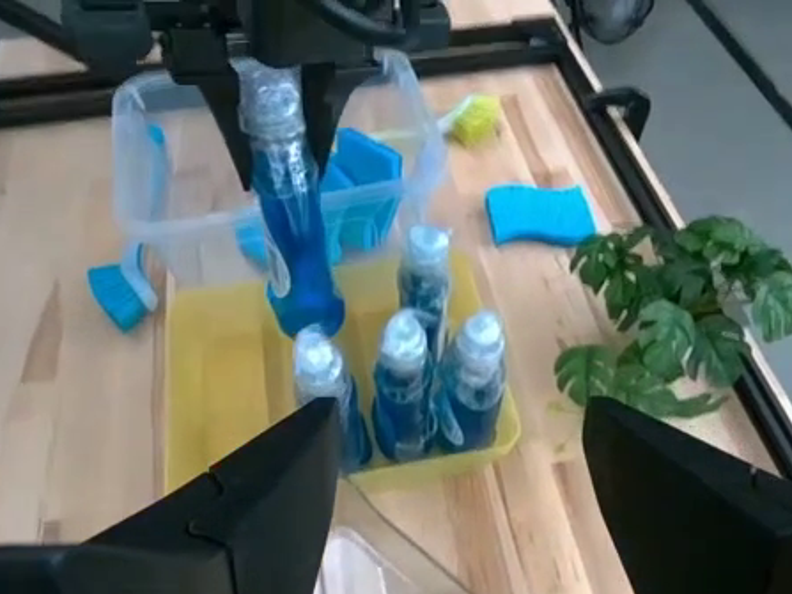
(1) Which has the lower depth value, the bottle at (470,371) or the sponge at (544,215)?
Solution: bottle
(2) The length of the sponge at (544,215) is what? I need it in cm.
Solution: 10.8
(3) How far away from the viewer does the plant at (714,272) sit? I need it in cm.
Solution: 44.2
(4) Would a ruler show the bottle at (470,371) as wider than 7 cm? (Y/N)
Solution: N.
